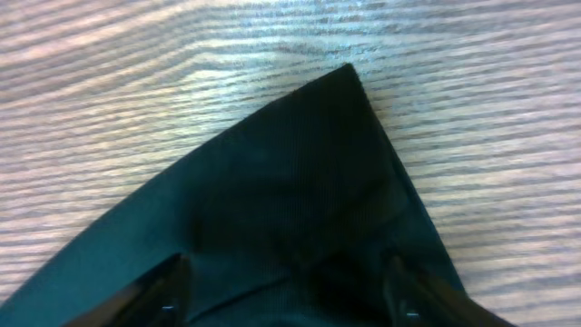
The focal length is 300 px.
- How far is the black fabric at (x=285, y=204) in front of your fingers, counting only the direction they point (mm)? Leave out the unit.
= 15
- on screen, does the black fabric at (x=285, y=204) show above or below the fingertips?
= above
